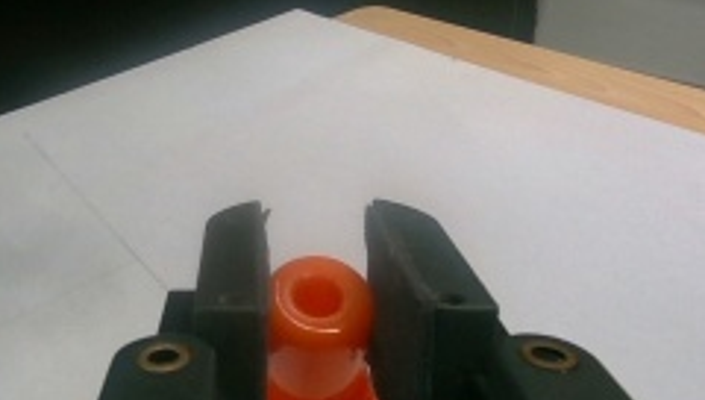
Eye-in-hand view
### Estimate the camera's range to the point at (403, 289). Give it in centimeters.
8.2

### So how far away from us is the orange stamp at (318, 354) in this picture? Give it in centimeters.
9.1

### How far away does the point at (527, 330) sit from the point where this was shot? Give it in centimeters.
27.5

